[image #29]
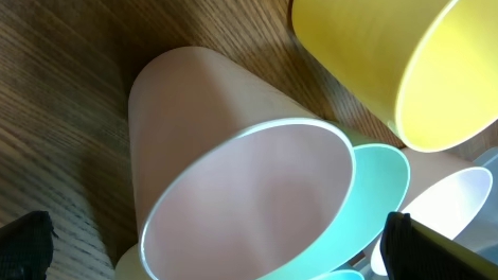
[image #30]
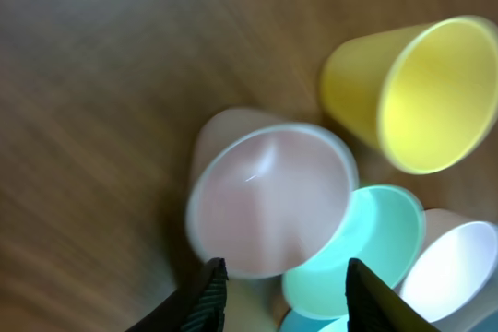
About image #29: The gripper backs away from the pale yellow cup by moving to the left.
